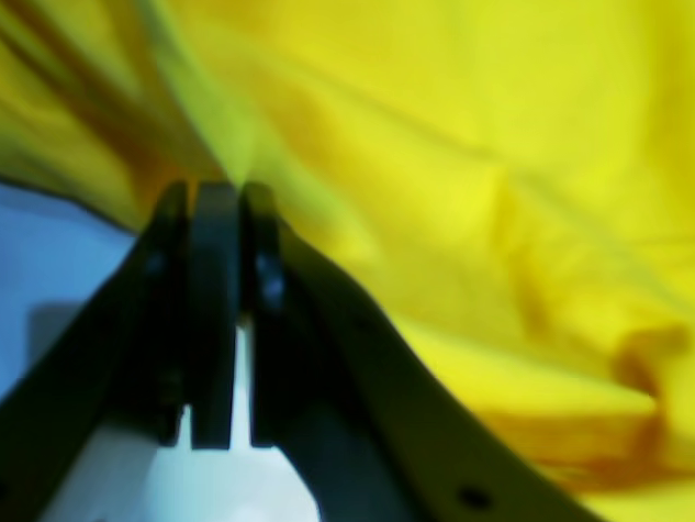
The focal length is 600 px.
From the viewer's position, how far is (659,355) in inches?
8.79

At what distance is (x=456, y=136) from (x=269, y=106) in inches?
2.53

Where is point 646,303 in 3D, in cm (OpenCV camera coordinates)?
(9.7, 1.5, 22.4)

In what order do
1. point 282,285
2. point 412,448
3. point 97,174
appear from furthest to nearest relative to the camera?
point 97,174 → point 282,285 → point 412,448

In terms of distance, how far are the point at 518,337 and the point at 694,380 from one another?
0.06 metres

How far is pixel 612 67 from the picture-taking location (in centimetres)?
22.8

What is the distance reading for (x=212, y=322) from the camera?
8.9 cm

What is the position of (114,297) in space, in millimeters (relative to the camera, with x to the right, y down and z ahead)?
(-33, 5, 82)

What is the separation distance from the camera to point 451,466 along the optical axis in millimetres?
64

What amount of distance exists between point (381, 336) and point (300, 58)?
0.15m

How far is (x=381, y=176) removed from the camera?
20.5cm

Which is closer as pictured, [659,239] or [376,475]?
[376,475]

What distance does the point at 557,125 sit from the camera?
0.22 m

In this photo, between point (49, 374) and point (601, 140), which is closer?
point (49, 374)

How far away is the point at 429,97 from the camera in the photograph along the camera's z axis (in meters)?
0.22

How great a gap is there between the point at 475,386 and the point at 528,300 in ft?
0.12

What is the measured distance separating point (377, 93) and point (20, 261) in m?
0.14

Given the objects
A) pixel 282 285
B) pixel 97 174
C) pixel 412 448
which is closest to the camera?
pixel 412 448

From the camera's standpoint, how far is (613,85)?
228 millimetres

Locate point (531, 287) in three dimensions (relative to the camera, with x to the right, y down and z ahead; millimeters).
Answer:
(60, 9, 220)

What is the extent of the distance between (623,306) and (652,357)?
0.02 metres

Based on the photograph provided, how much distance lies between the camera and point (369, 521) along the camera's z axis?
0.232ft

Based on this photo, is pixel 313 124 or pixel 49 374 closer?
pixel 49 374
